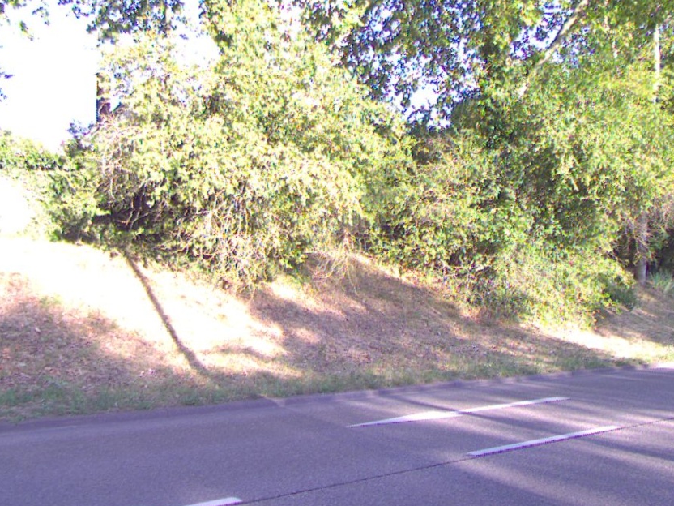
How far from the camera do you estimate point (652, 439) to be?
8972 mm

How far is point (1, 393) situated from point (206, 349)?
476 cm

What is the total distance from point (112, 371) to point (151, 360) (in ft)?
3.38

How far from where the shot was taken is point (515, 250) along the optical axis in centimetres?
2253

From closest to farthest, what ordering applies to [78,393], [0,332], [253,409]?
1. [78,393]
2. [253,409]
3. [0,332]

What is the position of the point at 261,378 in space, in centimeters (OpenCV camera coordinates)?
(-114, 180, 1195)

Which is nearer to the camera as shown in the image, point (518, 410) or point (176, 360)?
point (518, 410)

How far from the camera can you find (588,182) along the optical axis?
2396 centimetres

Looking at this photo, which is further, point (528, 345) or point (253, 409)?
point (528, 345)

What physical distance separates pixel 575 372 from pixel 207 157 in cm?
867

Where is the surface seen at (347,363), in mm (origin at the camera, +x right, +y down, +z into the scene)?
(174, 1913, 14469)

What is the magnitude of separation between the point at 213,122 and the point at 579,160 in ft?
35.9

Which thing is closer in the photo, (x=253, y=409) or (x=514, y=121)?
(x=253, y=409)

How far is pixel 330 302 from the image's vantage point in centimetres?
1808

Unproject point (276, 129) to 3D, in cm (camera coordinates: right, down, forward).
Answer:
(-134, -255, 1744)

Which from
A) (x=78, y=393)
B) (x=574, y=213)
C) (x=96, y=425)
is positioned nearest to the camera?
(x=96, y=425)

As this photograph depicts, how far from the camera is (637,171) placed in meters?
22.0

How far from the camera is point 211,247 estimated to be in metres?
17.5

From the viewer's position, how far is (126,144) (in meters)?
16.4

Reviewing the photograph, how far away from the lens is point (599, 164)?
21.8 meters

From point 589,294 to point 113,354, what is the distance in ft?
53.2

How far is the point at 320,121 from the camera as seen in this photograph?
1516 centimetres

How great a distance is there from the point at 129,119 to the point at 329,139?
4417 mm
